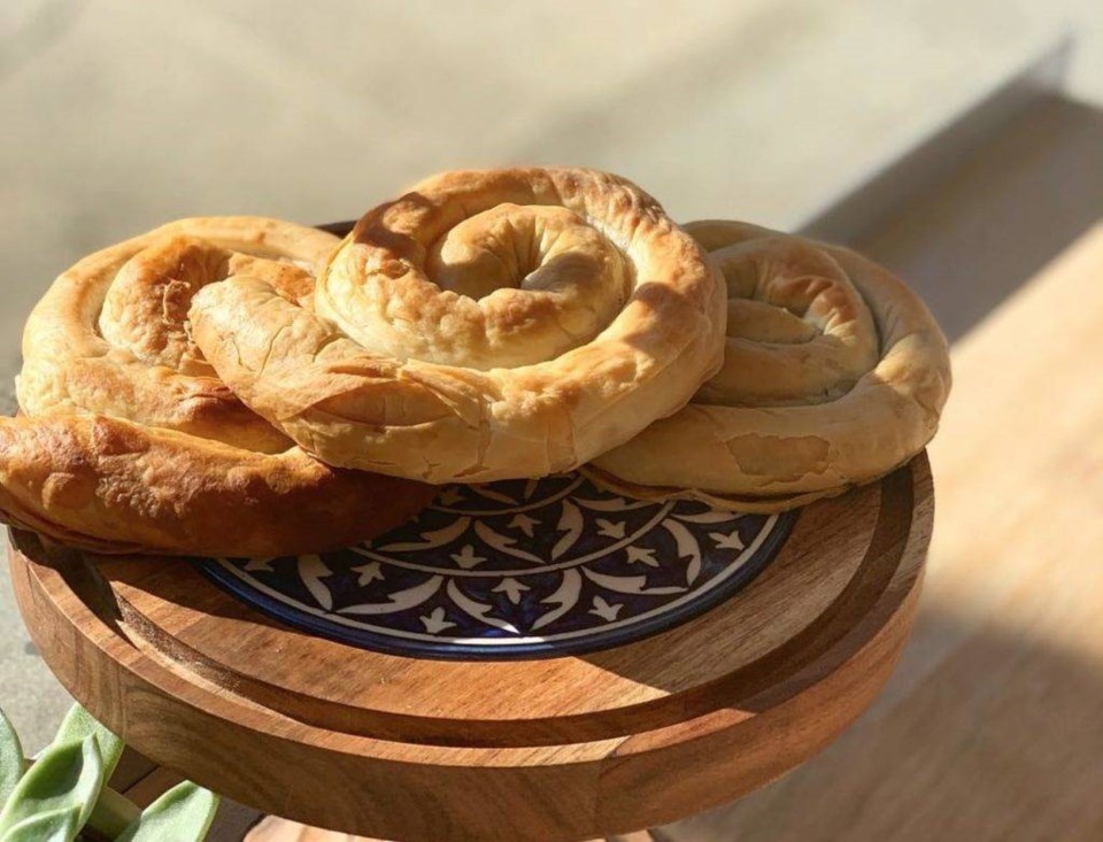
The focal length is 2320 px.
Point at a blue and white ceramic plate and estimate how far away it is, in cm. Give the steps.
Pixel: (514, 574)
Edge pixels: (220, 584), (785, 538)
Apparent size = sqrt((785 - 220)**2 + (584 - 538)**2) = 567 px
Actual size ~ 16.8 cm
Depth = focal length * actual size / apparent size = 2320 * 16.8 / 567 = 68.7 cm
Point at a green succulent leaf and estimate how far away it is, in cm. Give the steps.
Pixel: (93, 727)
Edge pixels: (66, 715), (117, 761)
Apparent size = sqrt((117 - 66)**2 + (761 - 715)**2) = 69 px
Actual size ~ 2.3 cm
Depth = focal length * actual size / apparent size = 2320 * 2.3 / 69 = 77.3 cm
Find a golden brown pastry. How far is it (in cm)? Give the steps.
Pixel: (480, 329)
Edge pixels: (214, 365), (719, 292)
Apparent size = sqrt((719 - 214)**2 + (365 - 292)**2) = 510 px
Actual size ~ 15.2 cm
Depth = focal length * actual size / apparent size = 2320 * 15.2 / 510 = 69.1 cm
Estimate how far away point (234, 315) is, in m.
0.692
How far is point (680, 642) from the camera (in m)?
0.667
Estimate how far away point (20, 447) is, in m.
0.672
